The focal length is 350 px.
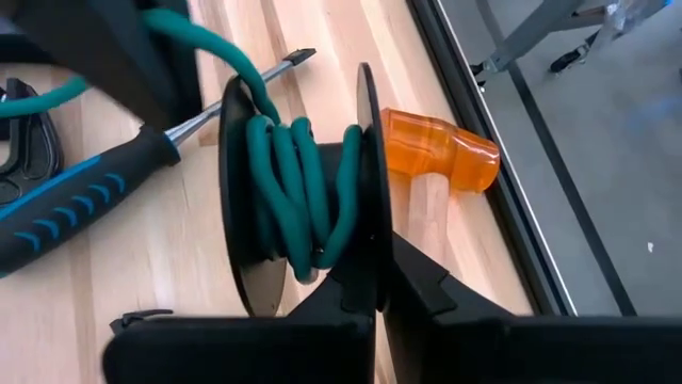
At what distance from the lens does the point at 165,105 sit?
0.083 m

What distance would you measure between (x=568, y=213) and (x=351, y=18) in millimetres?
1390

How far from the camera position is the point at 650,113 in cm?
171.8

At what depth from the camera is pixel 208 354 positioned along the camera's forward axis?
34 millimetres

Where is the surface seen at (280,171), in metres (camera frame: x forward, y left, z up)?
(0.099, 0.017, 0.005)

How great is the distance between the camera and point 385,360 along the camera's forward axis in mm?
241

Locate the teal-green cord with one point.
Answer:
[304, 182]

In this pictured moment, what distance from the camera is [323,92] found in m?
0.301

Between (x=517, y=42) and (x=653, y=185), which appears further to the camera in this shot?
(x=653, y=185)

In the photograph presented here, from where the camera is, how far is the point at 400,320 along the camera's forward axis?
0.076 m

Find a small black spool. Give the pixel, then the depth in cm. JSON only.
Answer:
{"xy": [240, 182], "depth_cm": 9.3}

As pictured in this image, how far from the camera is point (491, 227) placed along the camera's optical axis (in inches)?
11.77

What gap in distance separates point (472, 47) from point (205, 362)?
67.30 inches

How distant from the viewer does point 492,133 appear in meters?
0.308

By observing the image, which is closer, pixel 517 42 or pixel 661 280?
pixel 517 42

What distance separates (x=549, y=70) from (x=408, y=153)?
1725mm

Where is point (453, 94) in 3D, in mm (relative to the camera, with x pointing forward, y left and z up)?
(328, -109, 91)

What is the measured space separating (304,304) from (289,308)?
0.187 m

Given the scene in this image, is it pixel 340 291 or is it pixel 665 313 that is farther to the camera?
pixel 665 313
